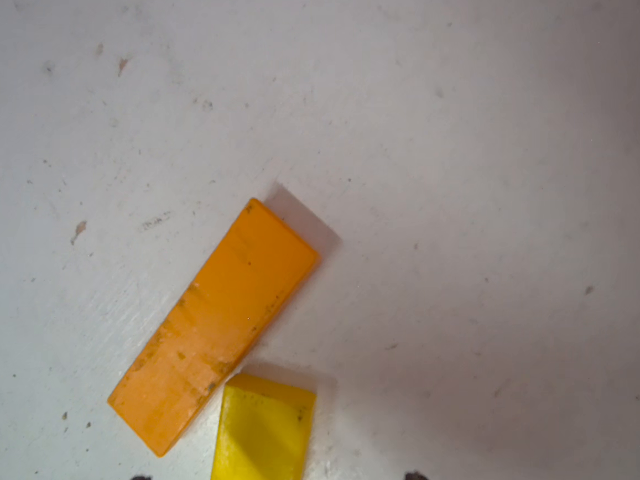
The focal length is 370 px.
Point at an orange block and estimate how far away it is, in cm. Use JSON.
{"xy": [214, 327], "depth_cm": 12.5}
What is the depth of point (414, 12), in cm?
12.1
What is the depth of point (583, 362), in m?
0.11
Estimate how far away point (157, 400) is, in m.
0.13
